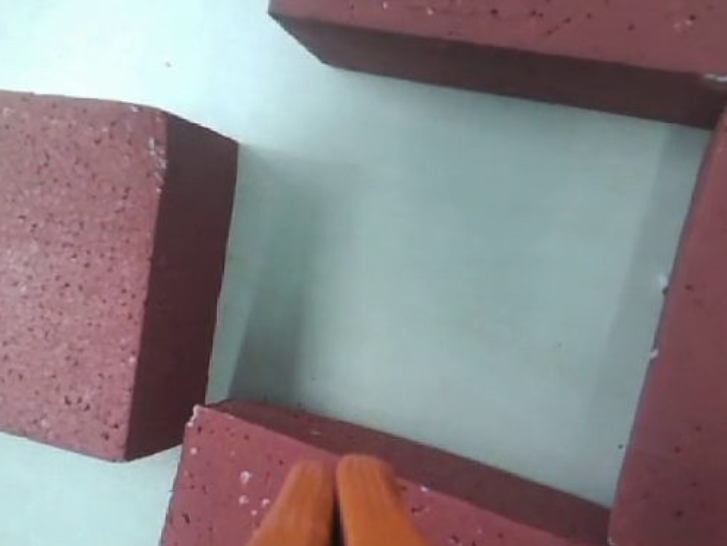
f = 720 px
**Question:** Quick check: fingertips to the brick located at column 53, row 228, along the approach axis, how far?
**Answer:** around 14.3 centimeters

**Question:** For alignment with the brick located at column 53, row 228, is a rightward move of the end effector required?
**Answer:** no

